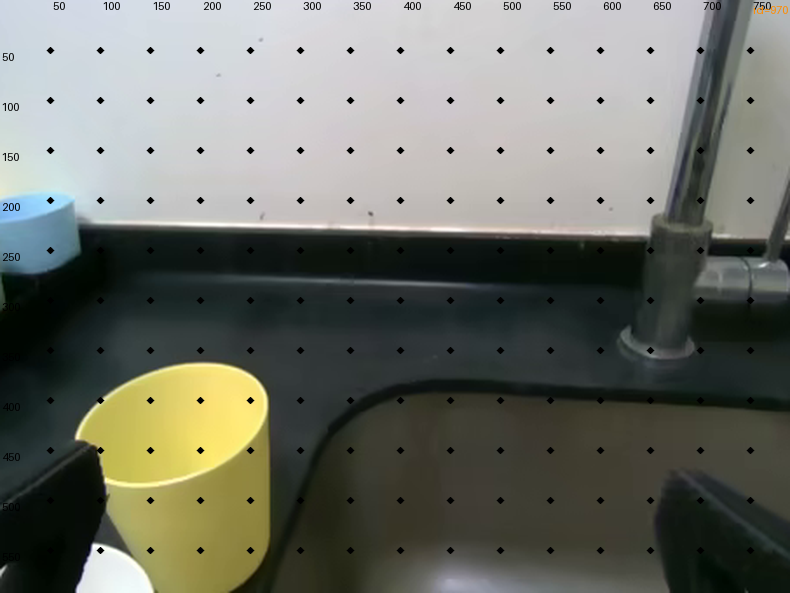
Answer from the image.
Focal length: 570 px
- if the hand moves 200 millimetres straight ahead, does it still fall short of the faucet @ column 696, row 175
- Yes
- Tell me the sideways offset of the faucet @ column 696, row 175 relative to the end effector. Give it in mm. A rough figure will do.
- Right by 188 millimetres
